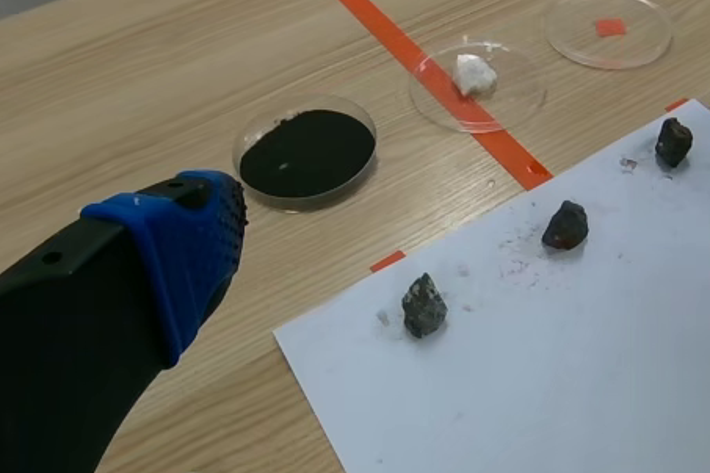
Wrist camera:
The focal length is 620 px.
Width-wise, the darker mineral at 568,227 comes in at 2.2 centimetres.
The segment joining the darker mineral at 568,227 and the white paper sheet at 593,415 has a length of 9.5 centimetres.
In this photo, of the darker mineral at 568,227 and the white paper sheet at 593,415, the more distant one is the darker mineral.
